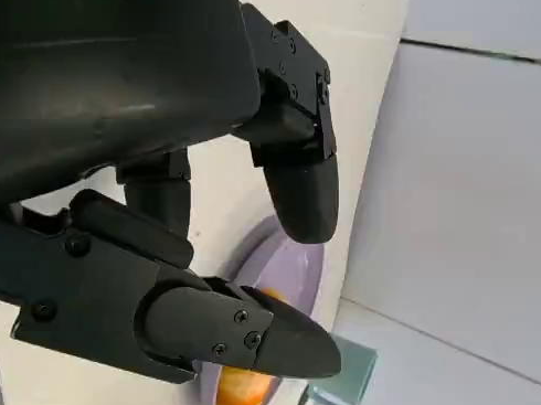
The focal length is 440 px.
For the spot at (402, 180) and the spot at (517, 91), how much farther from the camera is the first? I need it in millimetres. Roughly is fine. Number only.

86

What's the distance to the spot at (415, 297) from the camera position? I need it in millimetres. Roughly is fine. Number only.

625

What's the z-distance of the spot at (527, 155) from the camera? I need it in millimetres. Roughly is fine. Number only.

519

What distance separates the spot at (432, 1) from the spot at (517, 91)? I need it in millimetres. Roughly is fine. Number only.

147

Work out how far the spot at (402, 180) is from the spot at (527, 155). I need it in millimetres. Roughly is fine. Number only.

150

